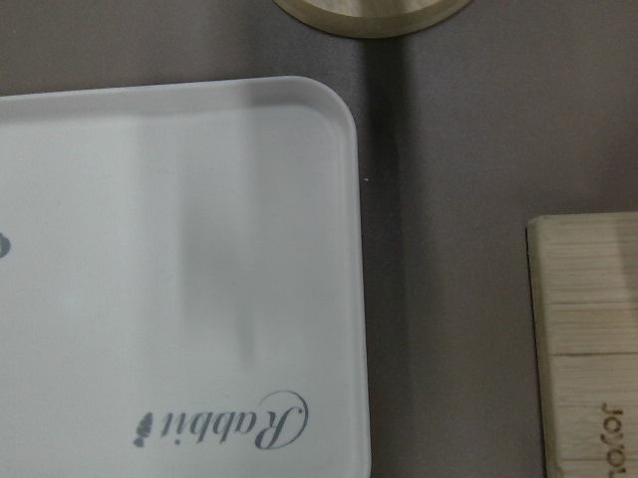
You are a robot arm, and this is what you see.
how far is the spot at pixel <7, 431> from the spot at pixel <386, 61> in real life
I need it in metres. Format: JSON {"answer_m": 0.280}
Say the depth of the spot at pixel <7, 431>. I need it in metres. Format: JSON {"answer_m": 0.239}
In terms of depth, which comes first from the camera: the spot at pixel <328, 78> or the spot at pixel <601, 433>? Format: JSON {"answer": "spot at pixel <601, 433>"}
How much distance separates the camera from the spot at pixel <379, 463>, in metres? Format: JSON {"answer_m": 0.219}
